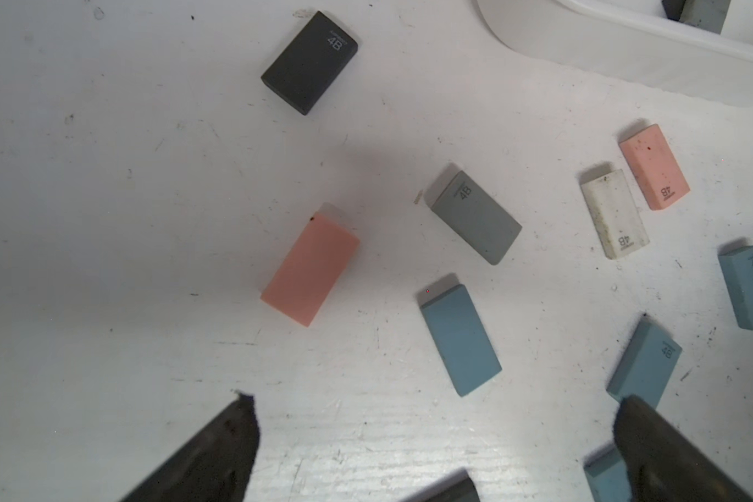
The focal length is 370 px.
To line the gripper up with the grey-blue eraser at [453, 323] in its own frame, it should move 1.1 cm right and 4.4 cm down.
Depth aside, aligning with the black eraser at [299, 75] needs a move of 6.4 cm left and 5.9 cm up.
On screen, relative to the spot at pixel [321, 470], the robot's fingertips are higher.
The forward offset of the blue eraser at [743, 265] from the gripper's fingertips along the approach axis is 12.6 cm.
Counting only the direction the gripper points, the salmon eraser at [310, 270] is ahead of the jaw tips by 7.8 cm.
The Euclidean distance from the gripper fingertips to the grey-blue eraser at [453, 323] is 8.9 cm.
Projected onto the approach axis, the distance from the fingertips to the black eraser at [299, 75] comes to 12.6 cm.
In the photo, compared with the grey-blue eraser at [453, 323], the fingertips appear lower.
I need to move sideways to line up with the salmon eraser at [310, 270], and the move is 5.6 cm left.
